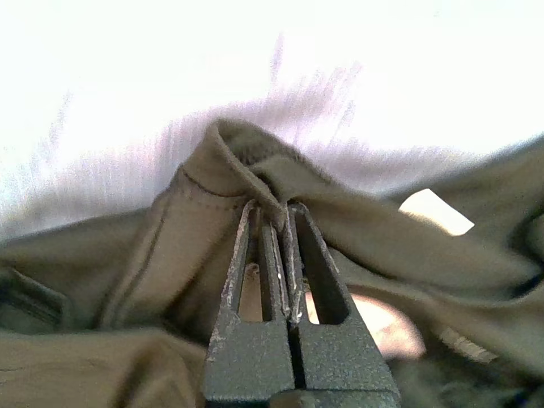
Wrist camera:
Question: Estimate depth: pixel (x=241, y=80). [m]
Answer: 0.143

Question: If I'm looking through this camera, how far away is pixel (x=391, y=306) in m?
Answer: 0.168

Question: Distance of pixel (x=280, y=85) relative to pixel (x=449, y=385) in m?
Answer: 0.164

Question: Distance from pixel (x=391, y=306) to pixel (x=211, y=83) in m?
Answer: 0.125

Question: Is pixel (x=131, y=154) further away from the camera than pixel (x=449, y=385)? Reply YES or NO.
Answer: NO

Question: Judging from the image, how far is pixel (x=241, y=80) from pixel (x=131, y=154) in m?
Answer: 0.056

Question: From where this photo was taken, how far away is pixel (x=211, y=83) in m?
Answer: 0.142

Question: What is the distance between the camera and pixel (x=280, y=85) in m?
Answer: 0.145

